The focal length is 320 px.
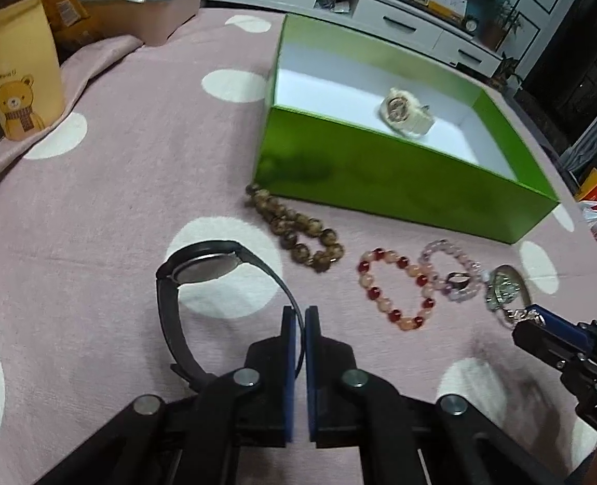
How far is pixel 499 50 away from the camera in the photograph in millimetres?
1813

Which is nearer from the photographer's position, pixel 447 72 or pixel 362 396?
pixel 362 396

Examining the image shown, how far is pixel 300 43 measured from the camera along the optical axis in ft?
1.004

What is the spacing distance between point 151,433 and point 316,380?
0.045m

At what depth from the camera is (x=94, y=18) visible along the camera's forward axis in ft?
0.786

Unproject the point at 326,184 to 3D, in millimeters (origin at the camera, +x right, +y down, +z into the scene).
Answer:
(19, -40, 217)

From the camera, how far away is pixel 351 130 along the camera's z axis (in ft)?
0.582

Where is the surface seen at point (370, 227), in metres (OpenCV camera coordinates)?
(0.054, -0.011, 0.237)

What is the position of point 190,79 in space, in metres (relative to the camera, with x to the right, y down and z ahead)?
(-0.111, -0.166, 0.283)

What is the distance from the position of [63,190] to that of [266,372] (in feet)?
0.643

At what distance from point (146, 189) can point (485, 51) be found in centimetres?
242.5

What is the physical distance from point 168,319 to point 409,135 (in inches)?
12.31

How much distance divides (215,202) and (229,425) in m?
0.168

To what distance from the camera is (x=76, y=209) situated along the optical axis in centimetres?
17.5

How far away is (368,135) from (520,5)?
9.109 feet

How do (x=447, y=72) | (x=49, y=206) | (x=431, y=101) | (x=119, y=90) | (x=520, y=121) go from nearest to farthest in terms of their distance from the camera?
1. (x=49, y=206)
2. (x=119, y=90)
3. (x=447, y=72)
4. (x=431, y=101)
5. (x=520, y=121)

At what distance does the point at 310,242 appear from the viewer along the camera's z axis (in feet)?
0.702

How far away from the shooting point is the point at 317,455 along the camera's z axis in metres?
0.141

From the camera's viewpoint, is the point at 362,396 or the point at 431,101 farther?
the point at 431,101

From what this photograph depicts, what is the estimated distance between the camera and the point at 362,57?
318 mm

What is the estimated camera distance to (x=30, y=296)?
0.445ft

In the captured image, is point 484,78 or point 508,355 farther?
point 484,78

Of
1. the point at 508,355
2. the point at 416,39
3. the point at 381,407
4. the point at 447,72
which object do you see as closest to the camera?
the point at 381,407
